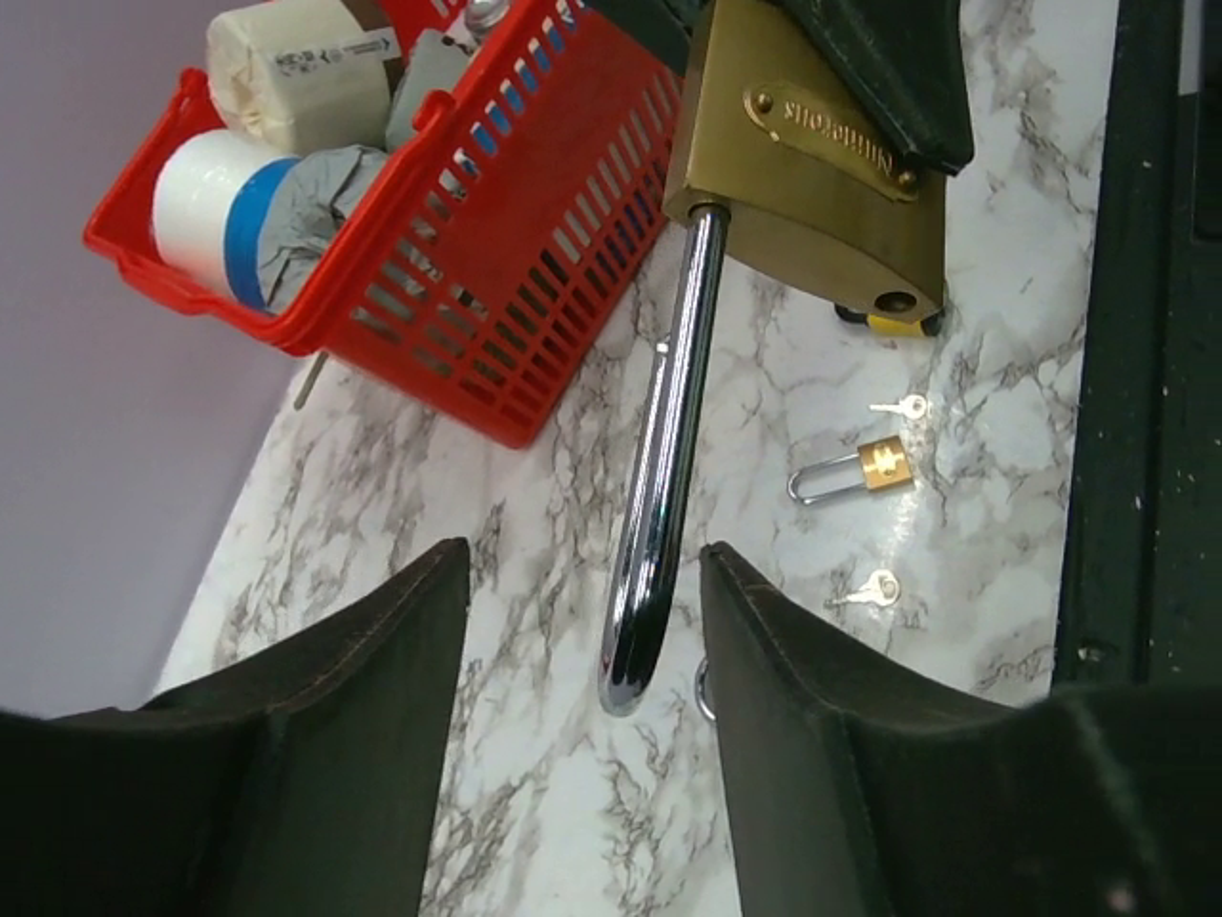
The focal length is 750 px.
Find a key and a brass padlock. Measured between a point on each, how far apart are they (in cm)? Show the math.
Key: pixel (913, 405), depth ≈ 46.1 cm
Brass padlock: pixel (778, 148), depth ≈ 12.8 cm
Difference across the image ≈ 15.7 cm
Depth difference = 46.1 − 12.8 = 33.3 cm
Total distance = √(difference across the image² + depth difference²) = √(15.7² + 33.3²) = 36.8 cm
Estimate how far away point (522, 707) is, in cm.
50.3
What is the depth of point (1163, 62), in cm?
47.6
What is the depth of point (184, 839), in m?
0.053
